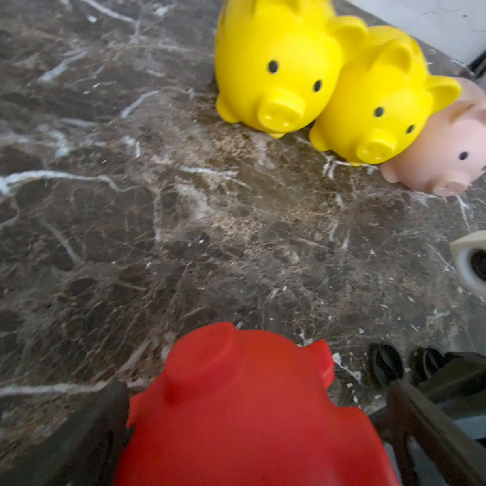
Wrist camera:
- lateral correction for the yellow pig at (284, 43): Right.
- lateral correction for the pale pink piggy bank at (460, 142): Right.
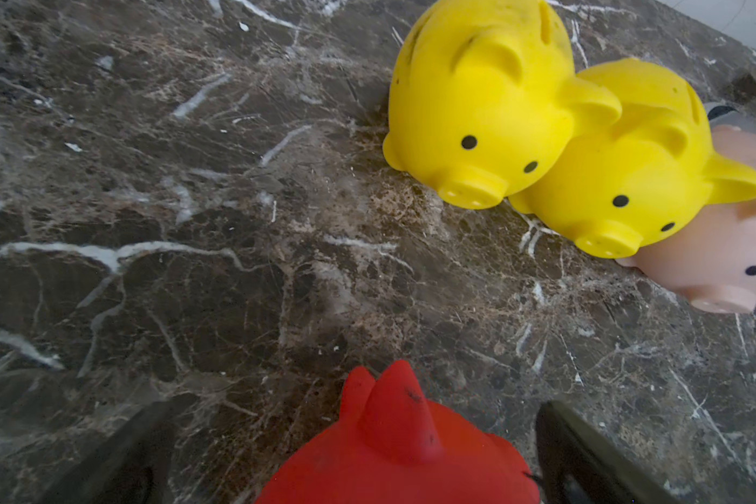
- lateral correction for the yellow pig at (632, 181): Right.
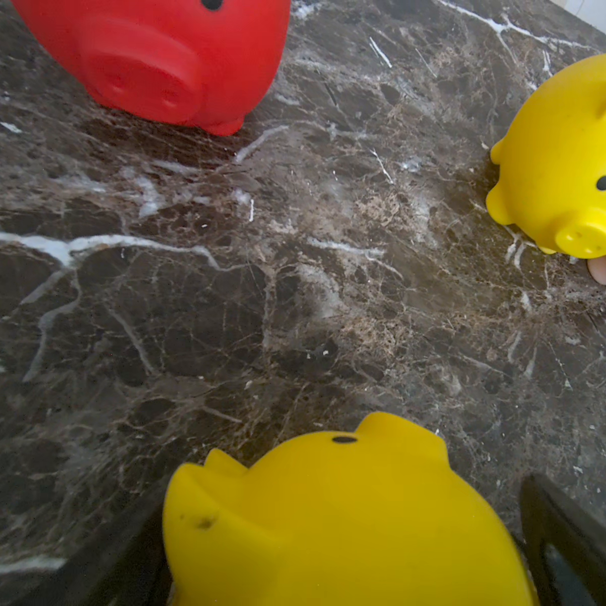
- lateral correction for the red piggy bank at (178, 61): Left.
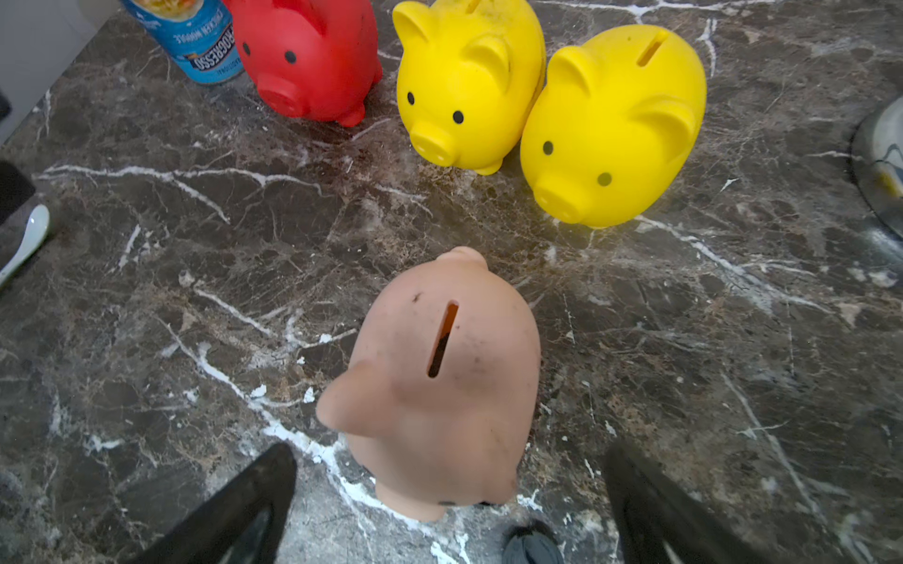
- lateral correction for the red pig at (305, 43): Left.
